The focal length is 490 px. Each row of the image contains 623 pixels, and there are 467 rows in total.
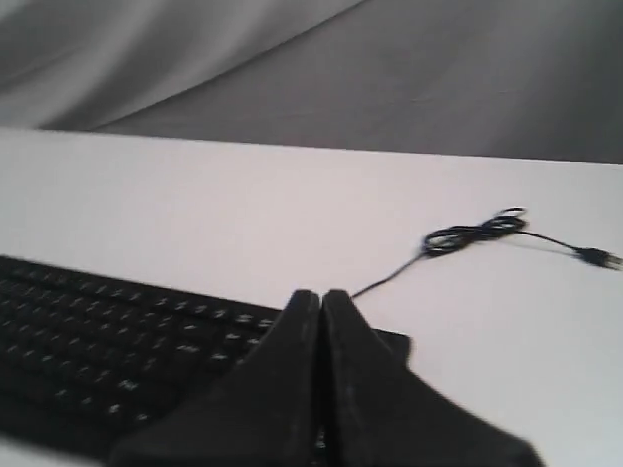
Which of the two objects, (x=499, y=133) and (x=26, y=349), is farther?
(x=499, y=133)

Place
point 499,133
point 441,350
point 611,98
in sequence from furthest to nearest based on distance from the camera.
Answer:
point 499,133 → point 611,98 → point 441,350

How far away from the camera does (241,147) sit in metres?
0.71

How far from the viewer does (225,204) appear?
0.59m

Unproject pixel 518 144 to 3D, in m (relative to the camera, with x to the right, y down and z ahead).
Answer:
(0.380, -0.164, 0.902)

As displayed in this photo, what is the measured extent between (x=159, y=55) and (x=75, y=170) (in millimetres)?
391

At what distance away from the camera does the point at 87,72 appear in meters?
1.01

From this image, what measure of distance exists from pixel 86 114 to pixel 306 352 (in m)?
1.13

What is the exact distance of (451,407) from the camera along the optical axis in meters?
0.07

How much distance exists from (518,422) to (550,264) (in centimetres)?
17.2

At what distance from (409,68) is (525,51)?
19.4 cm

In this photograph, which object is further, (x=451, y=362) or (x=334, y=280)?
(x=334, y=280)

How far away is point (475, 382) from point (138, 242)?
36.7 centimetres

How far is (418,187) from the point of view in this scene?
1.898 feet

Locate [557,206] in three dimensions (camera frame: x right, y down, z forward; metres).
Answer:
(0.259, -0.029, 0.521)

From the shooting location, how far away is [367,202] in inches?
22.14

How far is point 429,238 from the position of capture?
483 millimetres

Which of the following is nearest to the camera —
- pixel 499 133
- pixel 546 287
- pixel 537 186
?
pixel 546 287

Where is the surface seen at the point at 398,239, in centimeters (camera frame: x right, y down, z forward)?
(8.8, 0.6, 49.8)

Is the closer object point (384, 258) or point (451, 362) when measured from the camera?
point (451, 362)

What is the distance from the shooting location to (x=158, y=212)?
585mm

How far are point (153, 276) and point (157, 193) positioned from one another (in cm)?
17.1

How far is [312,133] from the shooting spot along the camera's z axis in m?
1.03
